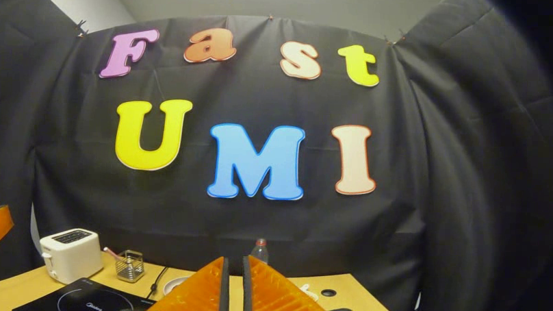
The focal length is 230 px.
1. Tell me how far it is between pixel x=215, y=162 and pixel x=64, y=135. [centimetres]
73.1 cm
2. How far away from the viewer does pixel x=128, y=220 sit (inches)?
26.6 in
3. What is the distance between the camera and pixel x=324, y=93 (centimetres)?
87.8 cm
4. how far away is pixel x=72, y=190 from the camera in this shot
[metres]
0.618 m
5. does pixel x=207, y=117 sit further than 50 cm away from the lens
yes
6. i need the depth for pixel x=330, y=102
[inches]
34.3 in
